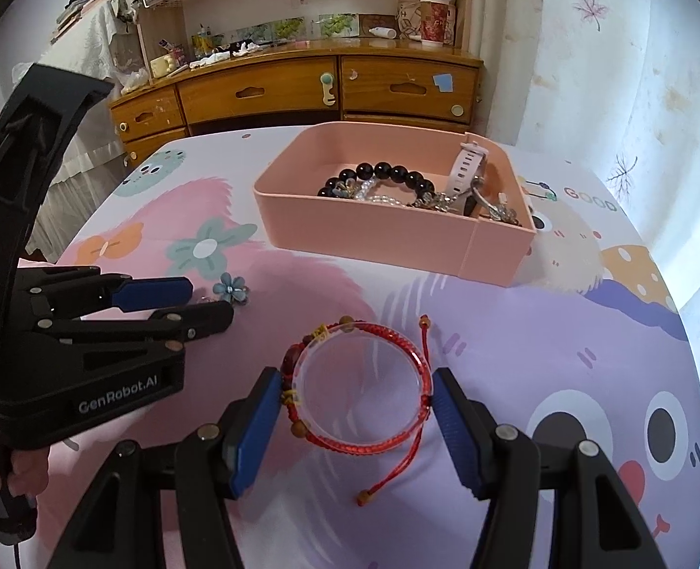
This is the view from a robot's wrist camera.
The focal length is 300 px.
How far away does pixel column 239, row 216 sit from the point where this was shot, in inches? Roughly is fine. Around 9 inches
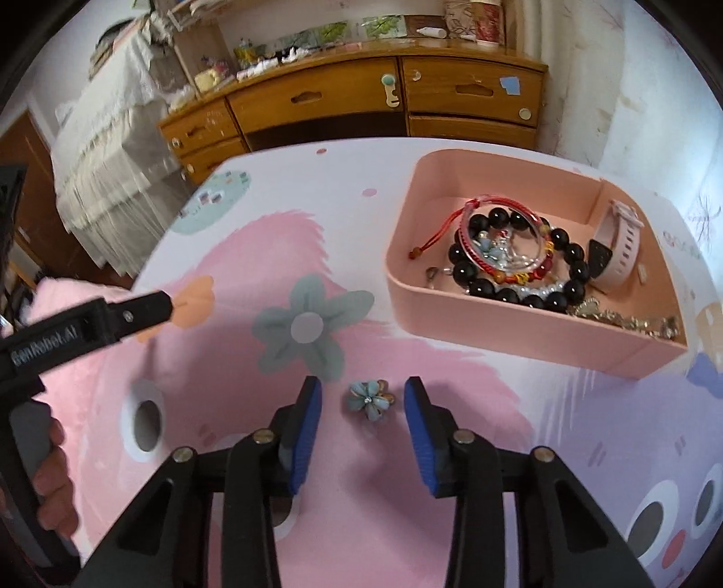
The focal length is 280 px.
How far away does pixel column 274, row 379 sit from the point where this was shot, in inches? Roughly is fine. Around 6 inches
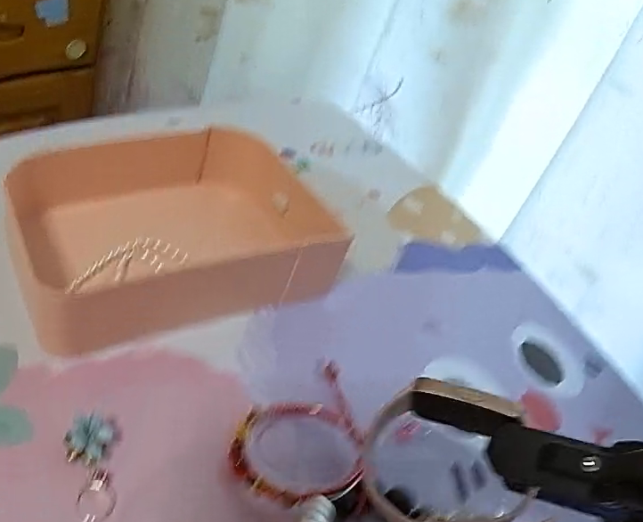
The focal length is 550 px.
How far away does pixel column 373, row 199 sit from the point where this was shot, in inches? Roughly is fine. Around 18 inches
